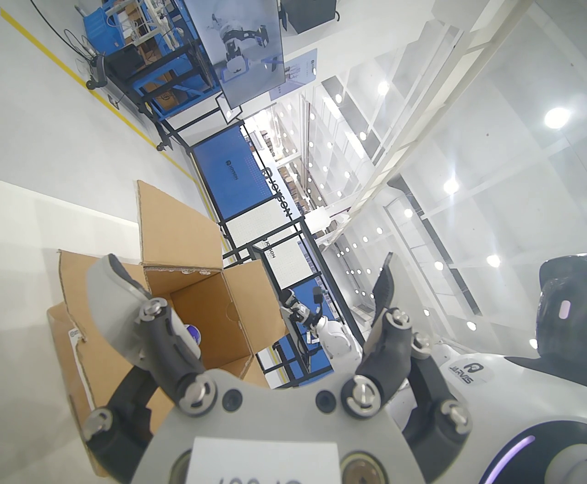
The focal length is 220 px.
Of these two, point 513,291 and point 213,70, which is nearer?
point 213,70

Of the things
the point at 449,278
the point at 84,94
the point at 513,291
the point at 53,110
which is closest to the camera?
the point at 53,110

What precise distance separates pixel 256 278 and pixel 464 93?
5787mm

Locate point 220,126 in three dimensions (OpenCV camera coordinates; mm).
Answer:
(-958, -1912, 3473)

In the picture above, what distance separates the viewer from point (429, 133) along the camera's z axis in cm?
460.8

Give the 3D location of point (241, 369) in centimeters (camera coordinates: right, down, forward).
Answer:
(-8.1, 26.0, 45.7)

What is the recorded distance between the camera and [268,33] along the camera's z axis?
1979mm

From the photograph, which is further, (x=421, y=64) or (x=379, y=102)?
(x=379, y=102)

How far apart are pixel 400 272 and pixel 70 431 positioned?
1.350 ft

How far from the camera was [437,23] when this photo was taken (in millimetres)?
3286

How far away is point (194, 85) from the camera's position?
8.308 feet

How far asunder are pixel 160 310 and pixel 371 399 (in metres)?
0.076

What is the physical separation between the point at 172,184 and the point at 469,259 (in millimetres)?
6173

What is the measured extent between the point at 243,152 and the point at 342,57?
86.06 inches

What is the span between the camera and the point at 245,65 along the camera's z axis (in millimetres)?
2203

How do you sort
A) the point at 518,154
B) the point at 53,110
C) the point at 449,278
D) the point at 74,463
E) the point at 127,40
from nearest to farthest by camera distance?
the point at 74,463
the point at 53,110
the point at 127,40
the point at 518,154
the point at 449,278

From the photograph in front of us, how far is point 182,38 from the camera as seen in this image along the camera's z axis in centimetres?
219.4

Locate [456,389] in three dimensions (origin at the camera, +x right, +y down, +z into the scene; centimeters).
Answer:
(32.7, 26.6, 38.2)

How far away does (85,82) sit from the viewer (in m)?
1.574

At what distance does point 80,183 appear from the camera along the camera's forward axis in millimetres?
1191

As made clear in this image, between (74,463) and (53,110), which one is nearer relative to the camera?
(74,463)

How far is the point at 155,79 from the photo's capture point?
7.650 feet

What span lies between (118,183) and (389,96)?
5.313 metres
